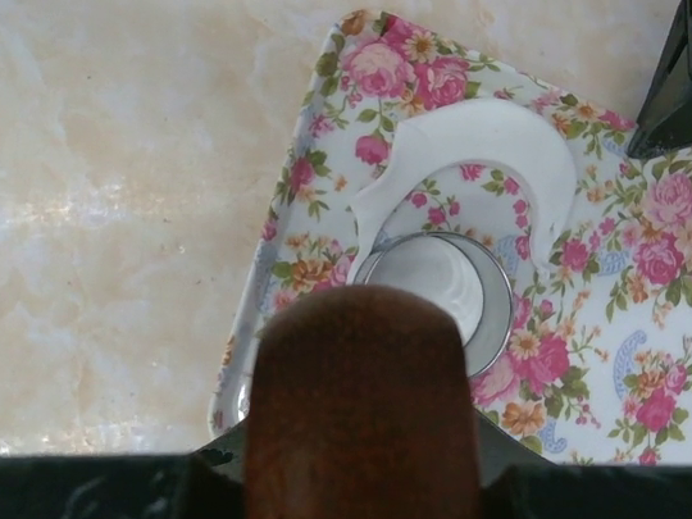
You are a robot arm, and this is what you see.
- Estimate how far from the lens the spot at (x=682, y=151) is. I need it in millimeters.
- Approximately 283 millimetres.
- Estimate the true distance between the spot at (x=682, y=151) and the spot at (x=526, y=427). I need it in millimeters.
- Approximately 169 millimetres.
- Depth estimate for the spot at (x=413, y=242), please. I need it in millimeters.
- Approximately 266 millimetres.
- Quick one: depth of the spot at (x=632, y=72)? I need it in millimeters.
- Approximately 288 millimetres.
